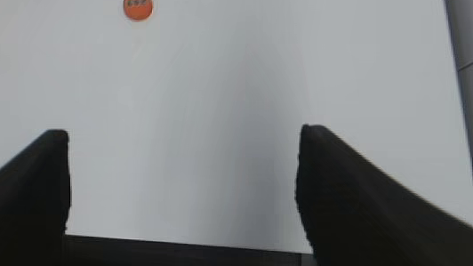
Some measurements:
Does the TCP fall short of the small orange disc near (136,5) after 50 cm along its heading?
No.
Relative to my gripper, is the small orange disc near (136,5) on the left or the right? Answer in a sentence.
To line up with the small orange disc near (136,5), the gripper must shift left.
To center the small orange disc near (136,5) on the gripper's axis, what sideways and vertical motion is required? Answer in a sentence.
It's 4.5 cm left and 5.1 cm down in the gripper's frame.
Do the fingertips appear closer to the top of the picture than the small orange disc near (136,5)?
No.
